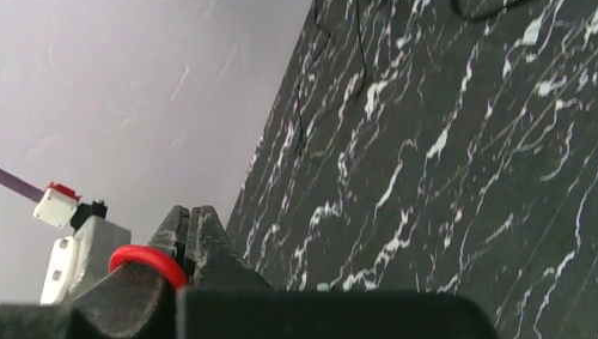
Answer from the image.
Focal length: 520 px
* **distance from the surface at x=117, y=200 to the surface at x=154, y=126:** 14 cm.
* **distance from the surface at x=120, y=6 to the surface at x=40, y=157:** 26 cm.
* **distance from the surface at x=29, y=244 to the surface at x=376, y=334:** 87 cm.
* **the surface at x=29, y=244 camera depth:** 78 cm.
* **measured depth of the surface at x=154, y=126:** 78 cm.
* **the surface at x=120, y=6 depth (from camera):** 70 cm.
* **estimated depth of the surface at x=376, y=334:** 3 cm.
